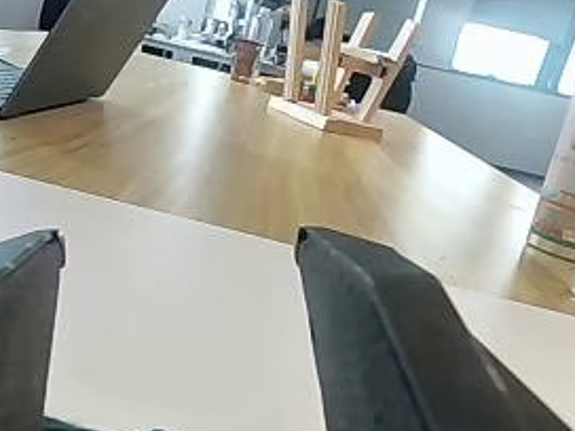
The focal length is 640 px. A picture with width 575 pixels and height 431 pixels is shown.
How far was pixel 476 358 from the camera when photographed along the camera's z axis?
0.226 ft

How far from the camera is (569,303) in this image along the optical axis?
555 millimetres

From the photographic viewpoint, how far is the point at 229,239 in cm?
43.1

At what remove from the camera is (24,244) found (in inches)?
3.30

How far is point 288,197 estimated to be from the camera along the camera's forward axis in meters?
0.623

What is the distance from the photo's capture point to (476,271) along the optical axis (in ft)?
1.846

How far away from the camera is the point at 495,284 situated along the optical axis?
53.9 centimetres

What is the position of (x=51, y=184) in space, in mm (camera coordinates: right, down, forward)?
(-178, -24, 465)

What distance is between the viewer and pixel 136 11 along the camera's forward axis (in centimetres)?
77.4

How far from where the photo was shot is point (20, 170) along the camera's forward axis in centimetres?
47.4

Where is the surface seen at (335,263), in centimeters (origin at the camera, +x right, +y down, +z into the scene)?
(0.6, 0.6, 8.6)
